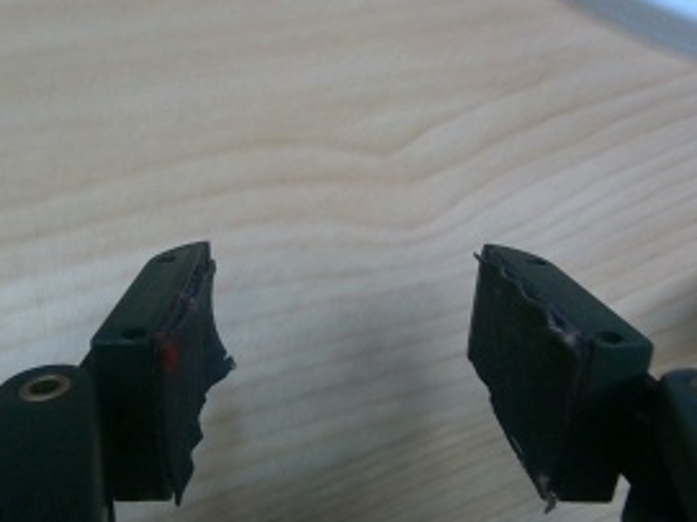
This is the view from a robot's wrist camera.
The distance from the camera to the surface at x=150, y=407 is 7.1 cm.
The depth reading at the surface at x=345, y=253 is 13.7 cm.
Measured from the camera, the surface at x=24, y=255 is 12.6 cm away.
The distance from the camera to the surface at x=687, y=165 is 16.6 cm.
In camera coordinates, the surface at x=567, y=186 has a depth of 15.7 cm.
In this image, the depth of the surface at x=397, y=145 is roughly 15.9 cm.
